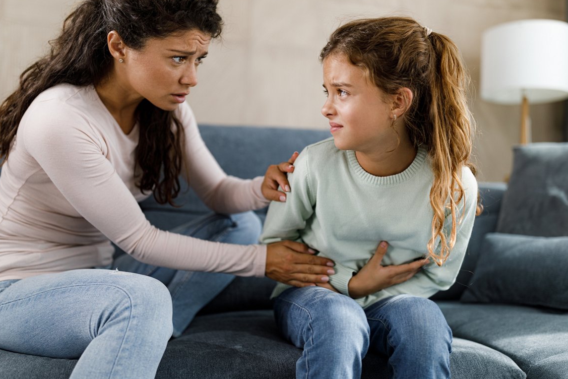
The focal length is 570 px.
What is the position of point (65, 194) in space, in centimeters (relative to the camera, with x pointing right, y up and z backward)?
(-49, -1, -127)

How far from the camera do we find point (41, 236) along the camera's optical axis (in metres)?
1.36

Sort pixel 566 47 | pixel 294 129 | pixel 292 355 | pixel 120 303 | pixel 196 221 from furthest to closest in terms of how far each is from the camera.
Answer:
pixel 566 47 > pixel 294 129 > pixel 196 221 > pixel 292 355 > pixel 120 303

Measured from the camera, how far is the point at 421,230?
131 cm

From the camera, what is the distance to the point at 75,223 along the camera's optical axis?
1.40 metres

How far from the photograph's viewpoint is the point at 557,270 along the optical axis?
168cm

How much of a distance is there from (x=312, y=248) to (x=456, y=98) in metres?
0.50

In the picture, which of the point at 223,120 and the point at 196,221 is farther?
the point at 223,120

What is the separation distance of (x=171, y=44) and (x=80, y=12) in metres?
0.27

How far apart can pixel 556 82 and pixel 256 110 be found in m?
1.35

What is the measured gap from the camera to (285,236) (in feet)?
4.73

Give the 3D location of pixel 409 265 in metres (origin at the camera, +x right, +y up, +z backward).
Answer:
(0.30, -0.18, -1.36)

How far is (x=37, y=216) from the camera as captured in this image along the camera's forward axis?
4.45ft

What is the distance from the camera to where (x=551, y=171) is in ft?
6.44

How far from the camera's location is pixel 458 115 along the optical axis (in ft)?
4.23

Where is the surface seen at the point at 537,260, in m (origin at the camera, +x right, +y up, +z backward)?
(0.77, -0.21, -1.73)

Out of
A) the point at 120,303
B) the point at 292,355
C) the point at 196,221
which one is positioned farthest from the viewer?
the point at 196,221

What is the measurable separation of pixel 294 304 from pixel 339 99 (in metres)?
0.48

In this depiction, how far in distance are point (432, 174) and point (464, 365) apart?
432 millimetres

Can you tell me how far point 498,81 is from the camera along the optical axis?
100 inches

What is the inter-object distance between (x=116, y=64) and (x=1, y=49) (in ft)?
3.96
